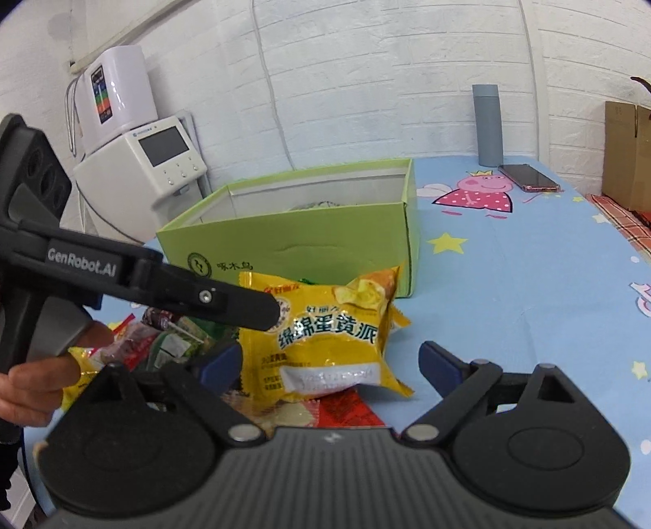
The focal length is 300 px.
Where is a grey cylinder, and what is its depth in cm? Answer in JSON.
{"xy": [484, 94], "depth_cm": 50.0}
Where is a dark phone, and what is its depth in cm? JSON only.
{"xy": [529, 180], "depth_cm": 44.8}
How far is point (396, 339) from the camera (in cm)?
23.3
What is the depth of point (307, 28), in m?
0.585
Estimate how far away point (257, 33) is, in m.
0.614
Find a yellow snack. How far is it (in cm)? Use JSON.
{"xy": [324, 346], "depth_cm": 16.4}
